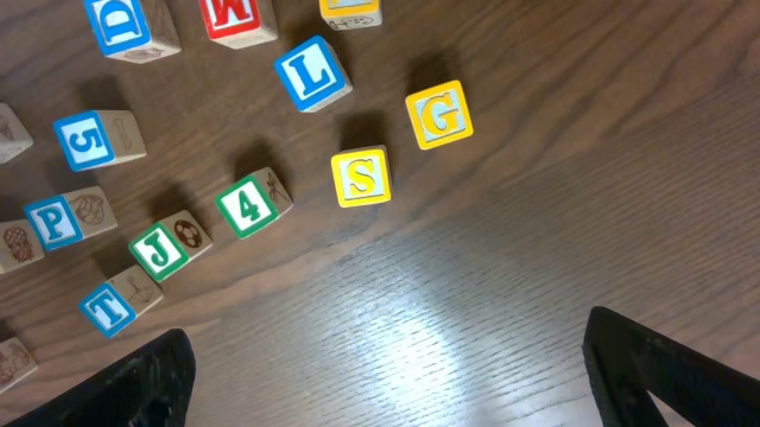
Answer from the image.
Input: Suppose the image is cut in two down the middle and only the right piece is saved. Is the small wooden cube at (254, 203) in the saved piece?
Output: No.
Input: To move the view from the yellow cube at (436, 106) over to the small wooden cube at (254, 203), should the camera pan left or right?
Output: Left.
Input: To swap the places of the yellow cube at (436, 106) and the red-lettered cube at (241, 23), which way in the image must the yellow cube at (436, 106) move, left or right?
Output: Left.
